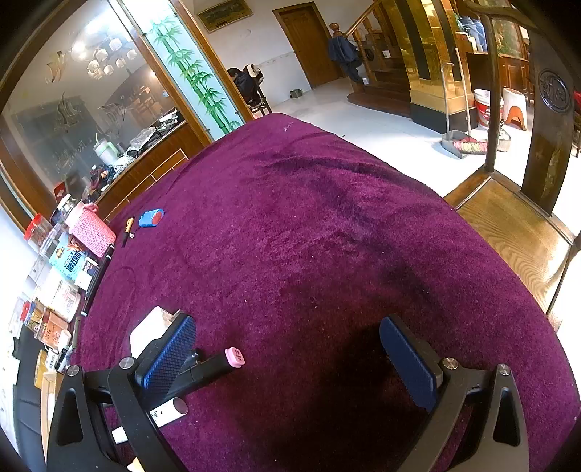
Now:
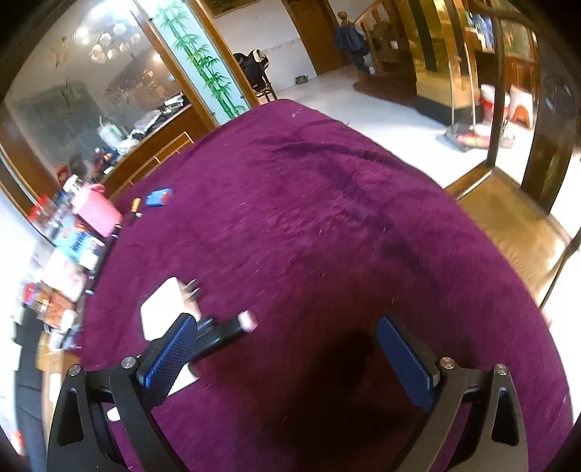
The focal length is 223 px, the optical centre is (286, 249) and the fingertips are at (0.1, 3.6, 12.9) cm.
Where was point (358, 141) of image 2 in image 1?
[352, 153]
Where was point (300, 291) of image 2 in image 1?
[291, 323]
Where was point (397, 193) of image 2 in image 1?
[396, 209]
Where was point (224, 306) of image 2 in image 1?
[212, 337]
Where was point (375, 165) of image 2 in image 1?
[370, 179]
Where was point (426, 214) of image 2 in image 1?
[429, 232]
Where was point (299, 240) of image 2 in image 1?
[290, 266]
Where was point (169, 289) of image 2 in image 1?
[156, 318]
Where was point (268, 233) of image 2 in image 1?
[257, 257]
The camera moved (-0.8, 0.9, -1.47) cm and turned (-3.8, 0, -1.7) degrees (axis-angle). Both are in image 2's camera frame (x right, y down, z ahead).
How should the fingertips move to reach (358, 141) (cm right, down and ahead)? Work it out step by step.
Same point in image 1: (352, 153)
Lens distortion: too large to triangulate
Estimated depth ≈ 23.0 cm
Right of the camera ≈ 8.4 cm
Down from the camera ≈ -12.7 cm
From the fingertips = (right, down, depth) - fingertips = (8.4, -12.7, 23.0) - (0.1, 3.6, 12.9) = (8.3, -16.3, 10.1) cm
Is that point where the fingertips would close? no
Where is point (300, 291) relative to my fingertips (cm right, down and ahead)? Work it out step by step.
Same point in image 1: (291, 323)
Lens distortion: too large to triangulate
Estimated depth ≈ 15.8 cm
Right of the camera = (x - centre x) * depth / focal length = (300 - 286) * 15.8 / 223 = 1.0 cm
Down from the camera = (y - centre y) * depth / focal length = (291 - 249) * 15.8 / 223 = 3.0 cm
From the fingertips = (right, down, depth) - fingertips = (1.0, 3.0, 15.8) - (0.1, 3.6, 12.9) = (0.9, -0.6, 2.9) cm
Is that point where the fingertips would close? no
